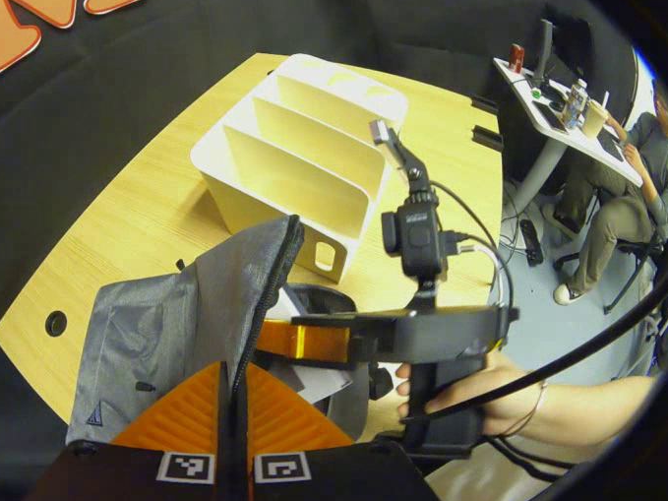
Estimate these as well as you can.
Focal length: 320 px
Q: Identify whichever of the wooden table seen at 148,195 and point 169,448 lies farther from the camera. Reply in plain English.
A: Between the wooden table seen at 148,195 and point 169,448, the object deeper in the scene is the wooden table seen at 148,195.
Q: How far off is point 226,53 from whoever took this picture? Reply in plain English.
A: The camera sees point 226,53 at a depth of 0.674 meters.
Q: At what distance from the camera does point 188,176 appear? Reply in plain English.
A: Point 188,176 lies at roughly 0.568 meters from the camera.
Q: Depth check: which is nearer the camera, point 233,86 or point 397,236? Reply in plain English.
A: In the depth comparison of point 233,86 and point 397,236, the closer one is point 397,236.
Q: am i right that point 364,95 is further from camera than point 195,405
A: Yep
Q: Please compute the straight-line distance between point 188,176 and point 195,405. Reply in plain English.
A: From point 188,176 to point 195,405 it is 0.581 meters.
